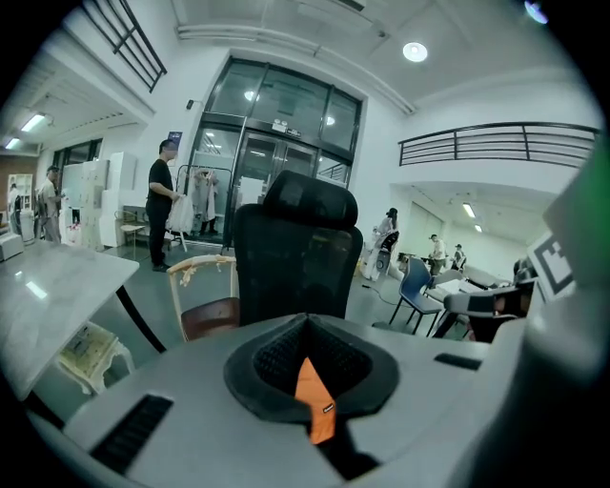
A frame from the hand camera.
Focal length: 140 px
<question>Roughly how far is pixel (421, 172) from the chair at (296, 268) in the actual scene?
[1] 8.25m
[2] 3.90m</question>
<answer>[2]</answer>
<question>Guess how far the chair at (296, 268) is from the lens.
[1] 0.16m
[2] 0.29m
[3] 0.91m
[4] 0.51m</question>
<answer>[4]</answer>
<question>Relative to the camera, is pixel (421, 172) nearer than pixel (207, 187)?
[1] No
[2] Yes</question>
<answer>[1]</answer>
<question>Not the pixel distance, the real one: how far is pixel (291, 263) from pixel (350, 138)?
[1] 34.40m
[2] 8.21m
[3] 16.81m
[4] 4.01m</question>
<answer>[4]</answer>
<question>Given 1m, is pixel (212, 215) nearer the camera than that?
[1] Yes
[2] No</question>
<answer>[2]</answer>
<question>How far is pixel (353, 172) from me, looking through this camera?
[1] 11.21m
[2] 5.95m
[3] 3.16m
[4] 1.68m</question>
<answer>[3]</answer>
